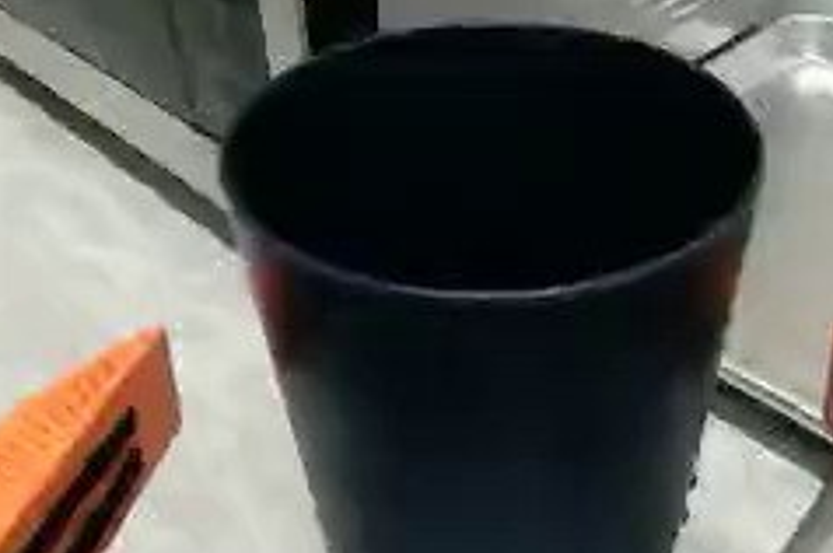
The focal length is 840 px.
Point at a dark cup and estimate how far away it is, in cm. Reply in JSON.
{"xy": [488, 215], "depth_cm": 18.7}
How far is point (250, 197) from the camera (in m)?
0.134
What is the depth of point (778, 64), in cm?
52.1
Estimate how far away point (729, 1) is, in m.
0.472
